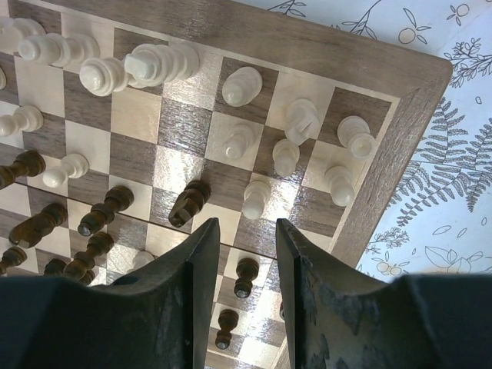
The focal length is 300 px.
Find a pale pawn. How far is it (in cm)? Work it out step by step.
Pixel: (74, 165)
Edge pixels: (43, 181), (86, 159)
Apparent size = sqrt((86 - 43)^2 + (181 - 159)^2) = 48 px
Real size: about 2.9 cm
Depth = focal length * real size / apparent size = 300 * 2.9 / 48 = 18.1 cm
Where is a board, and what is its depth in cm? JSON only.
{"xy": [147, 140], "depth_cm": 18.6}
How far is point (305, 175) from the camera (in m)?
0.181
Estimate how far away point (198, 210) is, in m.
0.171
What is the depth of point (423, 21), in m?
0.160
